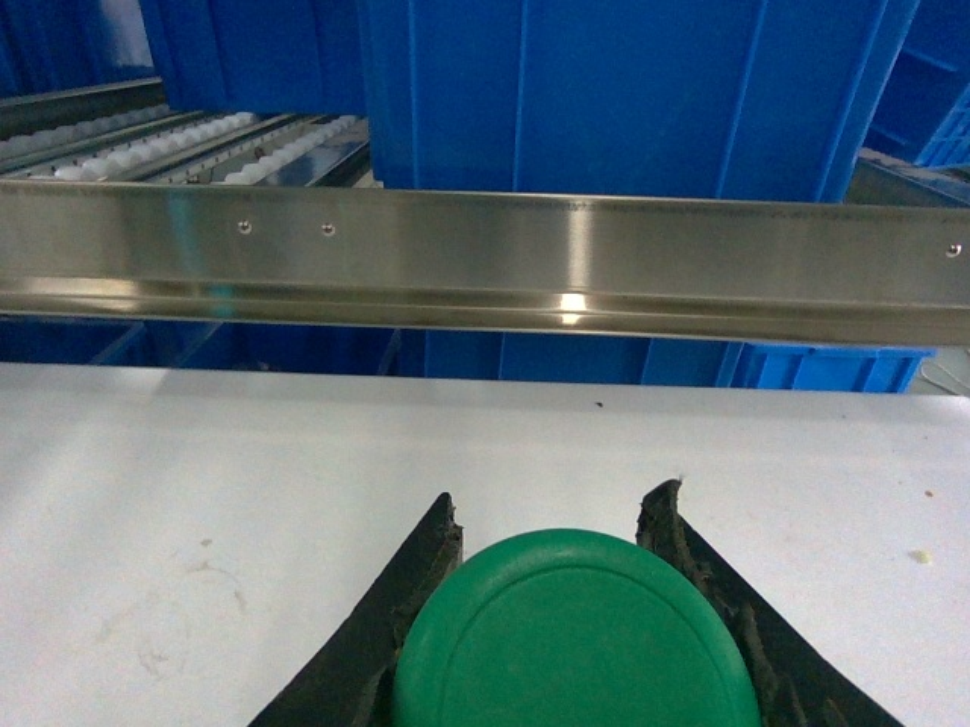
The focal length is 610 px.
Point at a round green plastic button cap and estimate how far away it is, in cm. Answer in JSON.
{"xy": [564, 627], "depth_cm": 6.7}
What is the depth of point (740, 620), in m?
0.067
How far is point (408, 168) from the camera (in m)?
0.397
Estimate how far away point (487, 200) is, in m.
0.369
